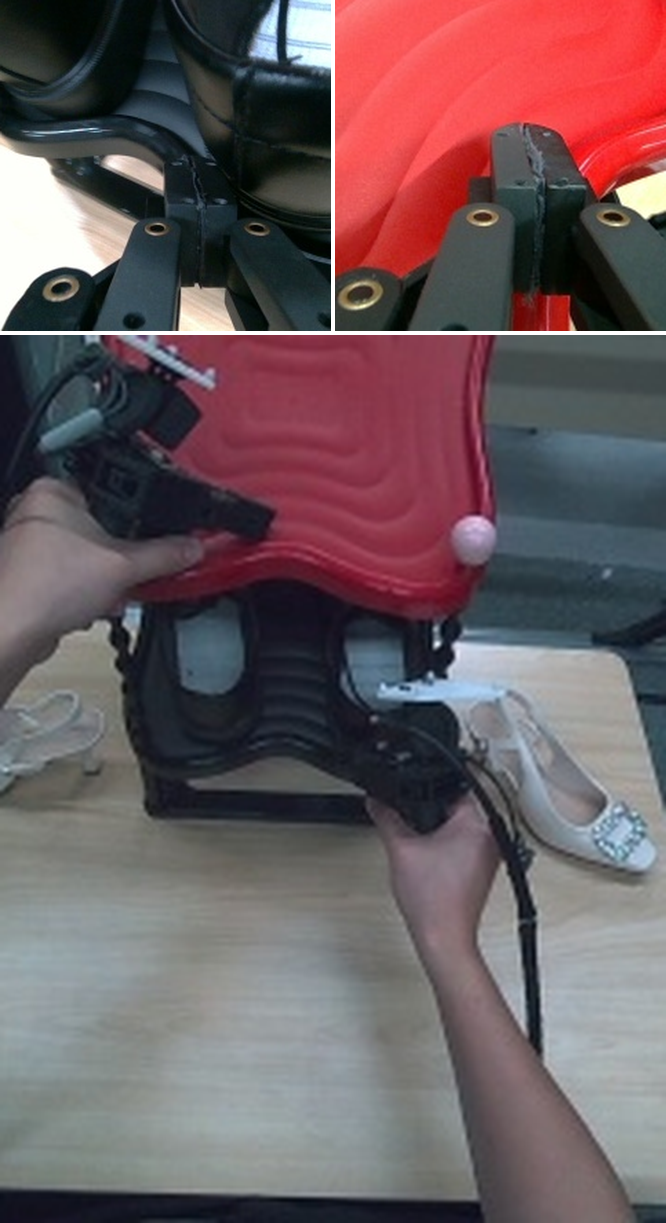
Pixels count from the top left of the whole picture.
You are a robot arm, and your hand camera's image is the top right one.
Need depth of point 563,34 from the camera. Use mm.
151 mm
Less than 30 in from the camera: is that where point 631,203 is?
Yes
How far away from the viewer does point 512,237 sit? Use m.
0.069 m
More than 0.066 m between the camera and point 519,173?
Yes
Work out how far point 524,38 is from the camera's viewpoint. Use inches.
5.7 in
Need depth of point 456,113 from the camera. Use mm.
129 mm
